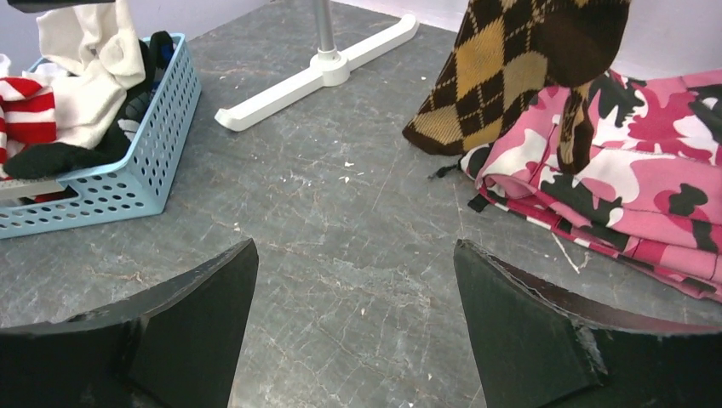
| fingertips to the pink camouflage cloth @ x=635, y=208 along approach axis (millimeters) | 114 |
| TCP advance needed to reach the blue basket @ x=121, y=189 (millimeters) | 162 |
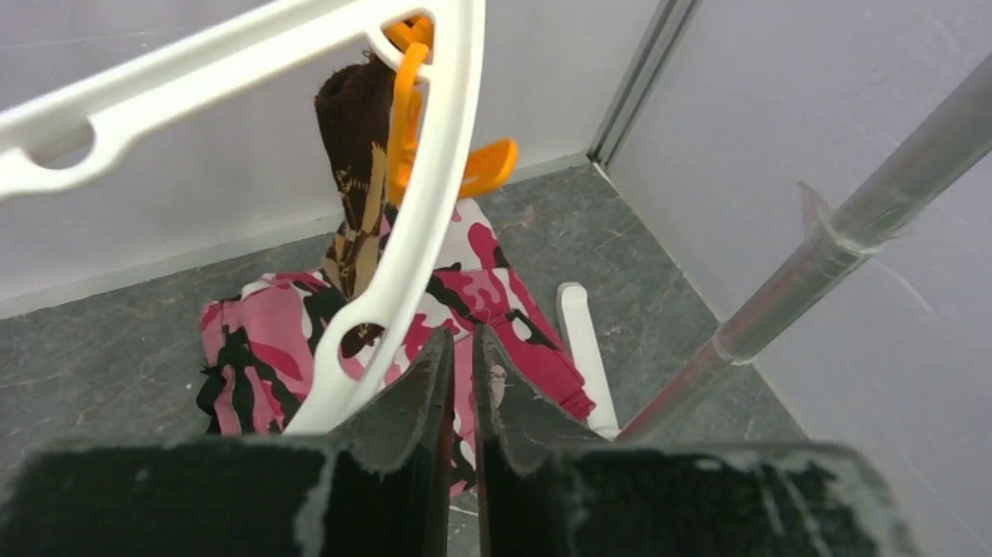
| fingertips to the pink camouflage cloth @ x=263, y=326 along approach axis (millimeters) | 175 |
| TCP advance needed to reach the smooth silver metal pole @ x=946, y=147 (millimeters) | 57 |
